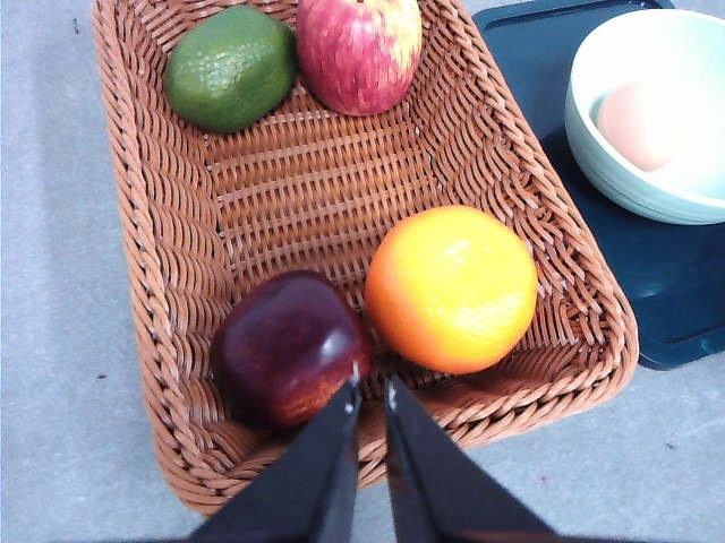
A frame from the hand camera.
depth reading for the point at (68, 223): 0.29 m
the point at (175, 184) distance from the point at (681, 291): 0.28 m
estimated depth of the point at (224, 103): 0.28 m
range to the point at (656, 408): 0.27 m
